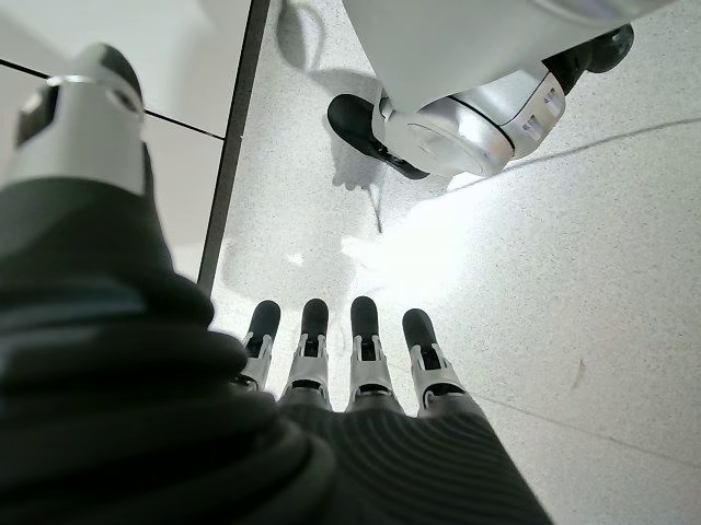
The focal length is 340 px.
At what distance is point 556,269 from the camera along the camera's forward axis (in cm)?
52.8

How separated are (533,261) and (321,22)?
48.0 cm

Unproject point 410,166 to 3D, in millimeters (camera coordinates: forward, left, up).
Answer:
(518, -125, 113)

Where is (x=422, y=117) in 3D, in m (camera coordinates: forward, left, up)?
(0.242, -0.066, 0.087)

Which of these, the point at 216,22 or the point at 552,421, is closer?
the point at 216,22

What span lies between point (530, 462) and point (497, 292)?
28.1 cm

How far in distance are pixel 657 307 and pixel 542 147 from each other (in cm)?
28.5

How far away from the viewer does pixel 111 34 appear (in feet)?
0.937

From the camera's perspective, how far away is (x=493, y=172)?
0.843 feet

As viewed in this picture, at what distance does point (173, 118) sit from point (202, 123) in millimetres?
53

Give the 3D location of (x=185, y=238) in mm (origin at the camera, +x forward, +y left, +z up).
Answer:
(475, 193, 4)

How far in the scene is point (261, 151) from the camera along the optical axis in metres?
0.570

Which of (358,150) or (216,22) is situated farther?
(358,150)

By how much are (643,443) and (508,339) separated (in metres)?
0.248

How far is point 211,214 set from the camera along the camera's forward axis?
530mm

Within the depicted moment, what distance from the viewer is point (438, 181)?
538 millimetres

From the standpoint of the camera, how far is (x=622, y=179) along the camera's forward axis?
0.501 metres

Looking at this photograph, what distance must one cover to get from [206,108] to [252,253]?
9.69 inches

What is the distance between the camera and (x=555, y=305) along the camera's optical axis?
534mm

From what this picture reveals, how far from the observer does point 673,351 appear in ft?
1.690

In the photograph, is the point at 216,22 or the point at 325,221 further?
the point at 325,221
